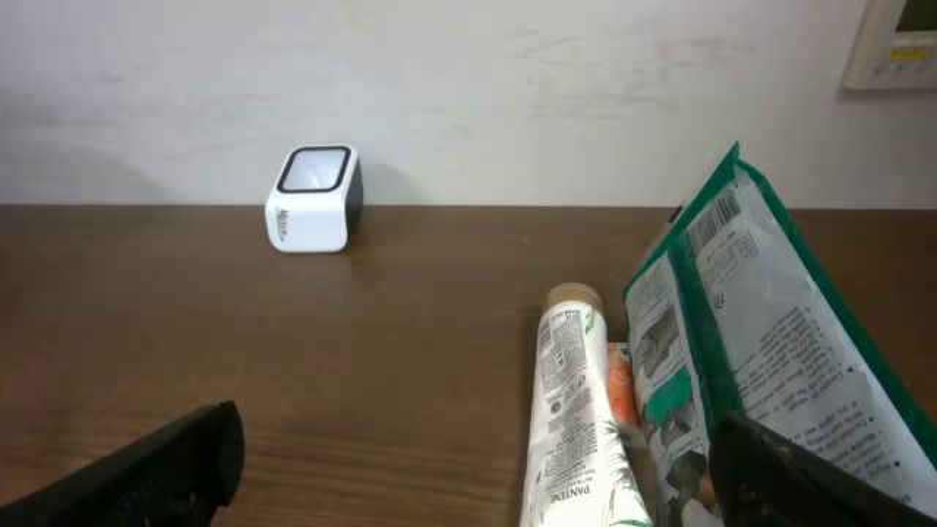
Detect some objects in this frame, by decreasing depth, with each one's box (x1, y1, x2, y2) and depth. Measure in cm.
1. white cube device: [265, 145, 363, 252], 51.2 cm
2. white wall thermostat: [845, 0, 937, 89], 47.8 cm
3. white Pantene tube: [520, 284, 652, 527], 23.1 cm
4. green and white bag: [625, 145, 937, 526], 22.6 cm

